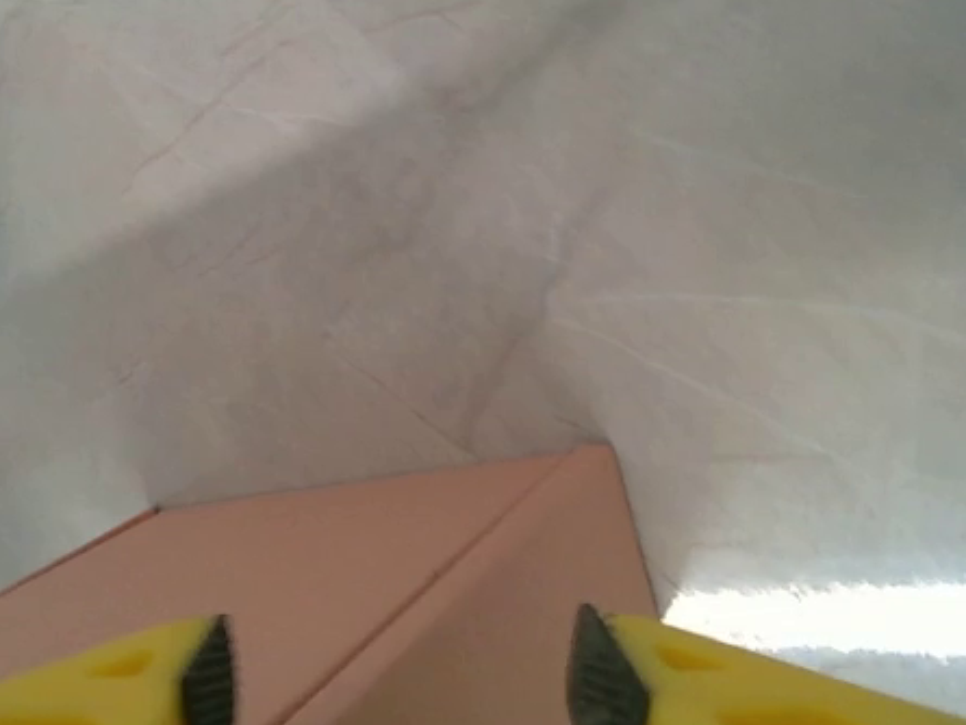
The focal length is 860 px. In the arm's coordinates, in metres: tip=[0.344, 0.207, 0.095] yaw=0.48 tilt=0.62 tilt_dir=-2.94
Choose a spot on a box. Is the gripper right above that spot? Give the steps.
Box: at (422, 619)
Where the gripper would land: (653, 415)
Gap right in the picture ≈ -0.010 m
Gap up in the picture ≈ -0.010 m
Picture right, in the arm's axes = (cos(yaw), sin(yaw)) = (cos(0.48), sin(0.48)) = (0.887, 0.462)
Picture up, in the arm's axes = (-sin(yaw), cos(yaw)) = (-0.462, 0.887)
Move = gap right × picture right + gap up × picture up = -0.010 × (0.887, 0.462) + (-0.010) × (-0.462, 0.887) = (-0.004, -0.013) m
Target = tip + move = (0.344, 0.207) + (-0.004, -0.013) = (0.340, 0.194) m
Length of the move = √((-0.004)² + (-0.013)²) = 0.014 m
Lined up (within 0.02 m)? 0.014 < 0.02, so yes
